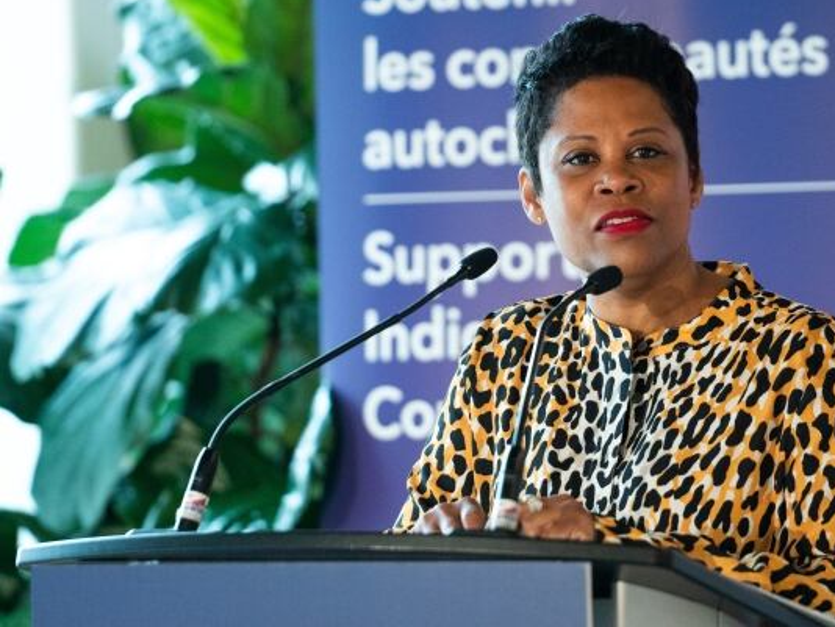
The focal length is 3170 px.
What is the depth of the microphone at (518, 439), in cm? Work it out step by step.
Edge pixels: (599, 269), (488, 531)
Actual span across the view ~ 30.4 cm
Apparent span = sqrt((599 - 488)**2 + (531 - 269)**2) = 285 px
Distance from the camera = focal length * actual span / apparent span = 3170 * 30.4 / 285 = 338.1 cm
